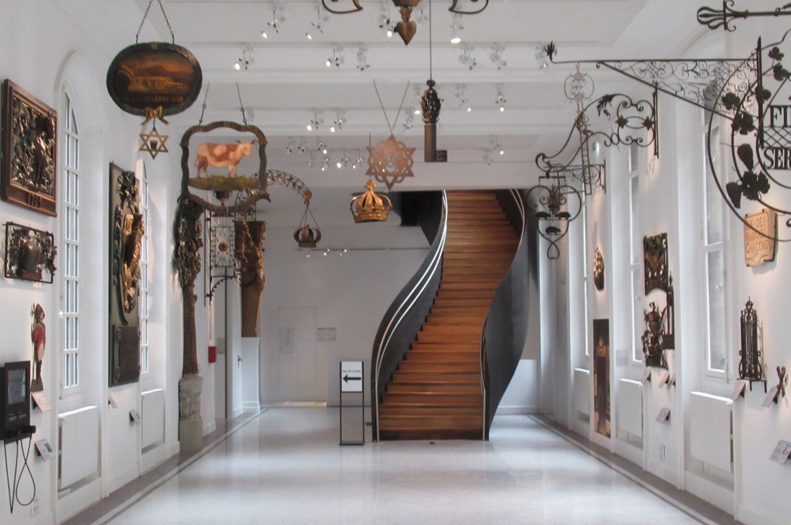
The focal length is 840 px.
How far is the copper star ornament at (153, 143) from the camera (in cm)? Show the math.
Edges: (152, 123), (152, 159)
Real size ≈ 27.9 cm
Apparent size = 159 − 123 = 36 px
Depth = focal length × real size ÷ apparent size = 840 × 27.9 ÷ 36 = 651.0 cm
